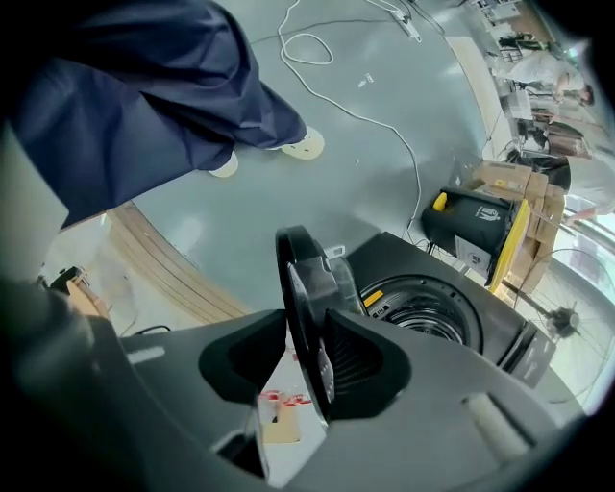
Q1. What is the distance between the camera and pixel (419,150), in inches? Leave out the unit.
A1. 24.1

Q2. how far is it pixel (251,184) to pixel (180,307)
Give it in inches. Leave out the unit.
A2. 46.9

Q3. Is pixel (394,188) more than 10 in from where the picture was taken? Return a boolean.
A3. True

Q4. Determine the additional camera distance of pixel (180,307) over pixel (215,176). Give it in inches. Leave out the unit.
A4. 15.8

Q5. Pixel (425,184) nearer to the lens than pixel (251,184)? Return a boolean.
A5. False

Q6. How far is pixel (307,194) from where the picture was taken, in inches? Leave out the unit.
A6. 23.7

